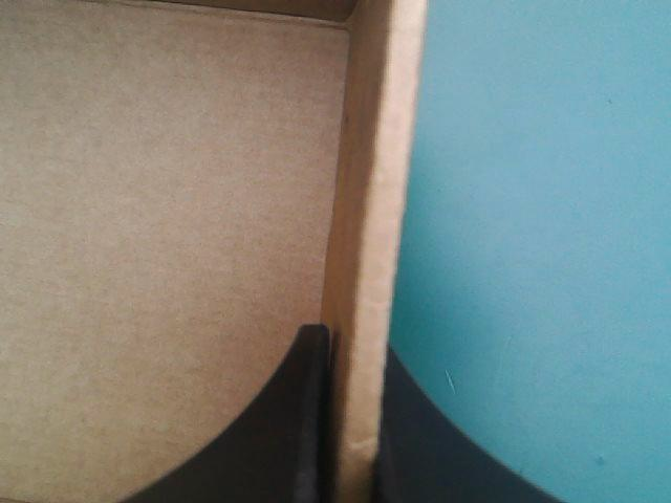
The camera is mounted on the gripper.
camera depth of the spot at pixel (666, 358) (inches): 9.5
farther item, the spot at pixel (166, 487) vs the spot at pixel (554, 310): spot at pixel (554, 310)
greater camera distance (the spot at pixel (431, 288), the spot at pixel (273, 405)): spot at pixel (431, 288)
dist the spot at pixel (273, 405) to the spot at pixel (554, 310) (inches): 8.0
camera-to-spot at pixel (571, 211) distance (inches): 9.9
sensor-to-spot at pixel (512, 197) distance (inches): 10.1
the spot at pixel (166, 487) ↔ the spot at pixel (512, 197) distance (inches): 9.0
